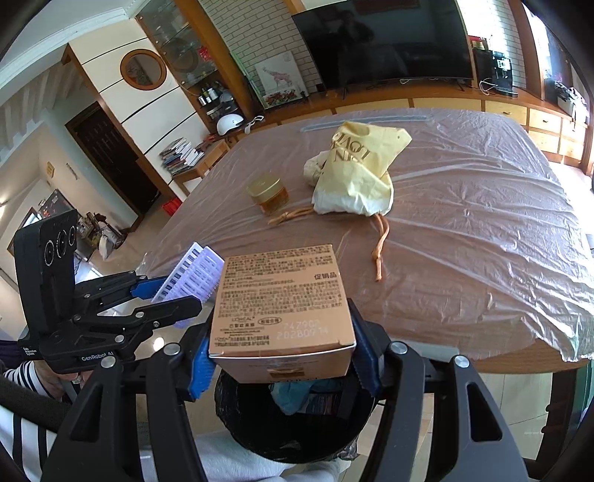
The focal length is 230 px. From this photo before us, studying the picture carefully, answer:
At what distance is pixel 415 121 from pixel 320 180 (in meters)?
0.252

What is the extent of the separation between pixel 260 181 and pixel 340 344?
25.0cm

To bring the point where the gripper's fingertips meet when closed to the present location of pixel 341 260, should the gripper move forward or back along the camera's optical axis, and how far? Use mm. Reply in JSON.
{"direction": "forward", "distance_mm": 78}

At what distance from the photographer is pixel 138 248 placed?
8.056ft

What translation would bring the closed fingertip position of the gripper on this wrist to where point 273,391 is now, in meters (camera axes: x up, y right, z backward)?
(-0.207, -0.024, -0.213)

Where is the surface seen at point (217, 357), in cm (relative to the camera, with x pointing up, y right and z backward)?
(-4.1, -2.6, -7.8)

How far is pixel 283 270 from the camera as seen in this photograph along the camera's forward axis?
0.105 meters

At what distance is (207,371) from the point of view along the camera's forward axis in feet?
0.250

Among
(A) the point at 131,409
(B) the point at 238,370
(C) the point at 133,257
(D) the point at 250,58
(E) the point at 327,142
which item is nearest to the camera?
(A) the point at 131,409

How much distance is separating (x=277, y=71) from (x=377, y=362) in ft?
7.653

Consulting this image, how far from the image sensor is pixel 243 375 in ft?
0.308

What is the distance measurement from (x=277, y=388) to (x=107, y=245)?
3845 millimetres

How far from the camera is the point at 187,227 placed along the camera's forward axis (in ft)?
1.201

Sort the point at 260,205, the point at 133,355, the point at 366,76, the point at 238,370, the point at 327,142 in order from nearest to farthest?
the point at 238,370 → the point at 133,355 → the point at 260,205 → the point at 327,142 → the point at 366,76

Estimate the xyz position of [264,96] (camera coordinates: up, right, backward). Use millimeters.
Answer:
(1396, -202, -1721)

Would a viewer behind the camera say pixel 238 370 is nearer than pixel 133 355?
Yes

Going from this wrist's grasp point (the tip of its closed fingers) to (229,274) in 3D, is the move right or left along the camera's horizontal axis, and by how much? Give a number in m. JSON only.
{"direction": "left", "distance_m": 0.028}

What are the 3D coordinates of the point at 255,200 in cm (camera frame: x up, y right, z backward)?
(6.3, -3.9, -27.9)

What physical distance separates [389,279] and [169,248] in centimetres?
33.2

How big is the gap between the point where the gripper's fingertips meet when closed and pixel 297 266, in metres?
0.038

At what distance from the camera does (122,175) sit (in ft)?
8.408

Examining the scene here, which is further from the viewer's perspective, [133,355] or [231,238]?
[231,238]

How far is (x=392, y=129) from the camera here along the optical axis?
0.220 meters

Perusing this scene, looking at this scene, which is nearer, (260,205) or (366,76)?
(260,205)

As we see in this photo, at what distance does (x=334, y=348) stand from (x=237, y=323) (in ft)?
0.128

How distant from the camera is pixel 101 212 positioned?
2685mm

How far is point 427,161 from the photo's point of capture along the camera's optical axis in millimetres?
242
